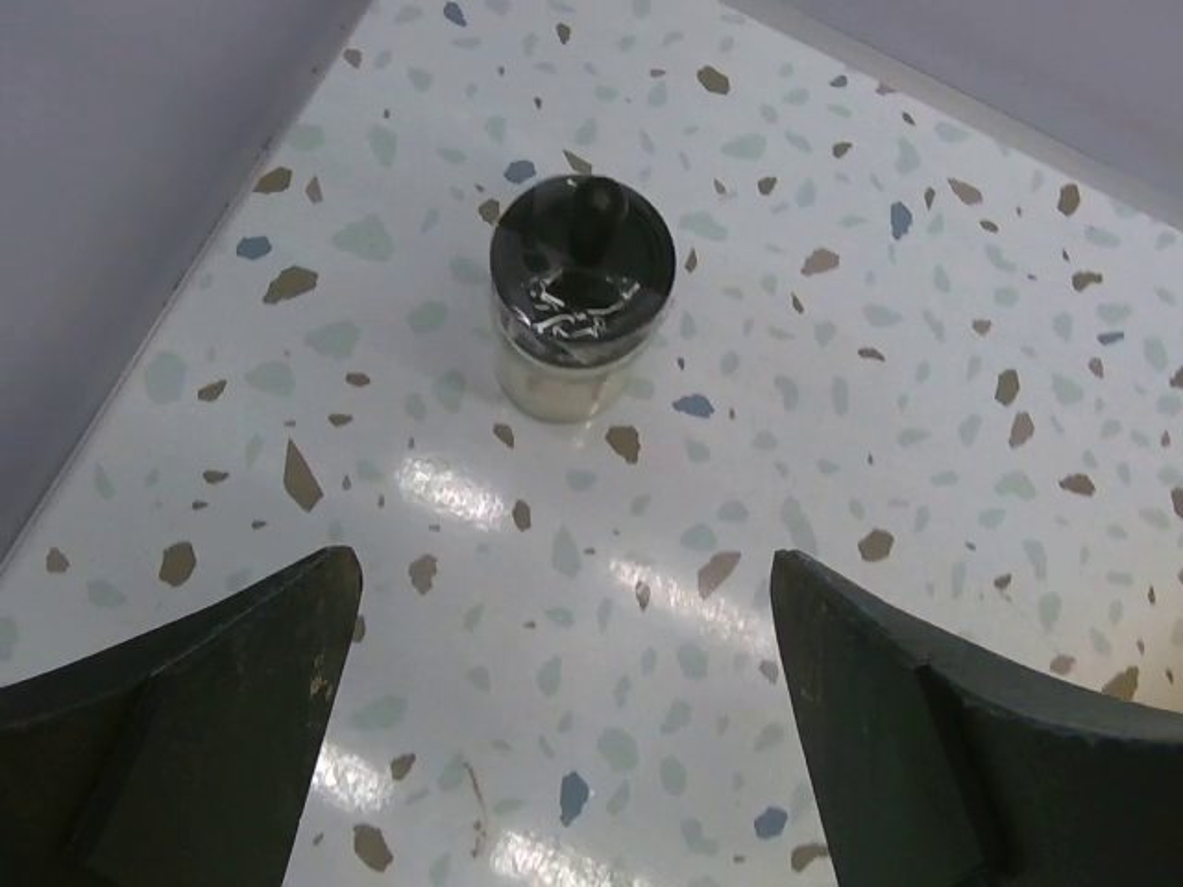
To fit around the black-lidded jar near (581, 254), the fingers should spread 57 millimeters.
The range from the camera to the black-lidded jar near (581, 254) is 229 millimeters.
